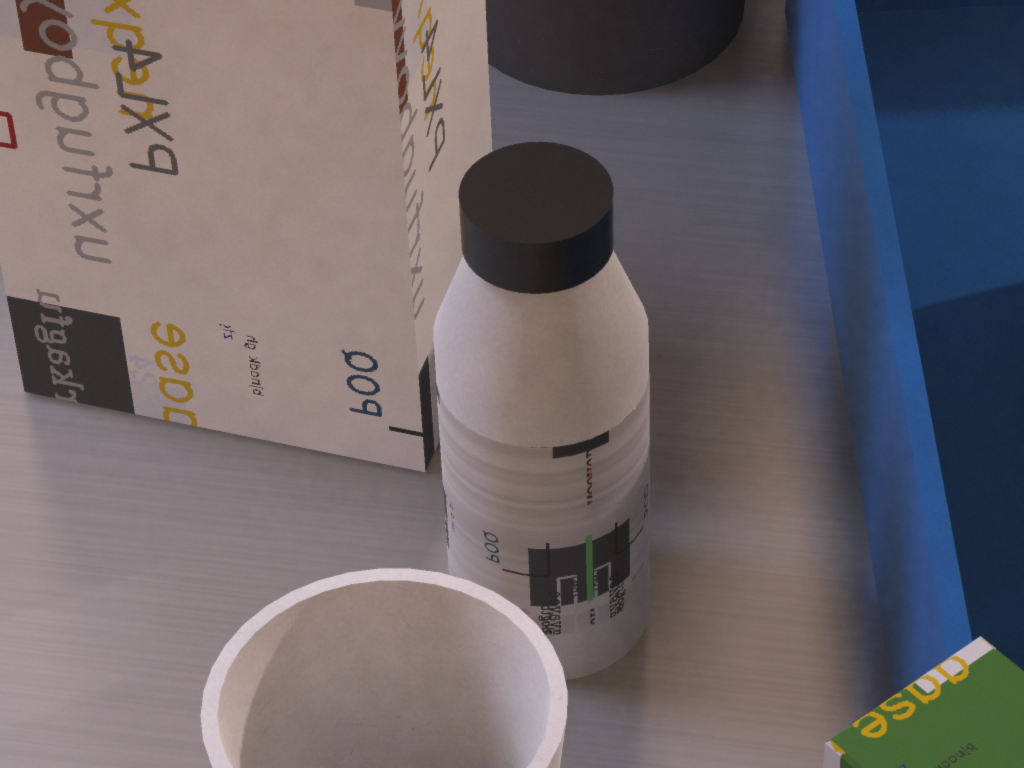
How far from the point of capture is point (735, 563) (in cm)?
73.1

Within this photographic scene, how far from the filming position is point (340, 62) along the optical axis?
67.5 centimetres

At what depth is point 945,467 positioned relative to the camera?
0.746 metres

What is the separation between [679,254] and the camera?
804 mm

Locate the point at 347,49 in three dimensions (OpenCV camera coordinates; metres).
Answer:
(-0.033, -0.068, 0.672)

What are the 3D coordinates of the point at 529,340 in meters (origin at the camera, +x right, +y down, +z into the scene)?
(0.003, -0.008, 0.645)

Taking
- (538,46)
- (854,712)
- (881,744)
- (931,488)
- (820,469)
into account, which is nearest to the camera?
(881,744)

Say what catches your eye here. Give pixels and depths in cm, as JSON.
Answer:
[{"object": "bottle", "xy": [547, 404], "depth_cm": 65.0}]

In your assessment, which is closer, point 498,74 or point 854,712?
point 854,712

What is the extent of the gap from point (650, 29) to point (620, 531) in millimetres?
193

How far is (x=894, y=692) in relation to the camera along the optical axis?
0.699 m

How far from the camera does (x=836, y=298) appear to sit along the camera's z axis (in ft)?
2.548

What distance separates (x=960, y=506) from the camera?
737mm

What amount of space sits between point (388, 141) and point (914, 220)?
17.2 centimetres

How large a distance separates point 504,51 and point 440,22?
0.509 ft

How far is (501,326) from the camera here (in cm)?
64.5

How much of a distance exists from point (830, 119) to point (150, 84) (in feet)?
0.550

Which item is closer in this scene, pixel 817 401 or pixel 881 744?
pixel 881 744
